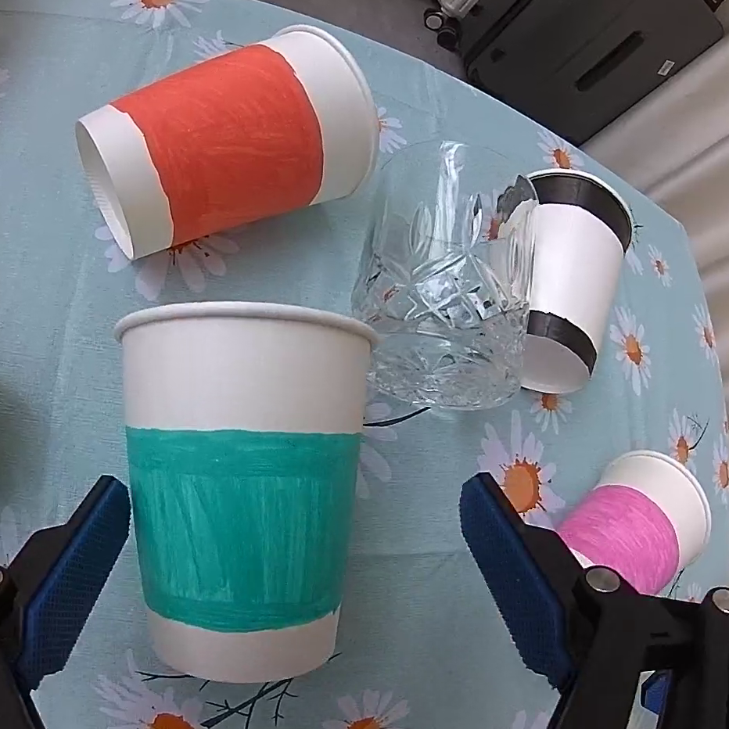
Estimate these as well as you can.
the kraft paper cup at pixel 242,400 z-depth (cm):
10
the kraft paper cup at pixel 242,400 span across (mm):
55
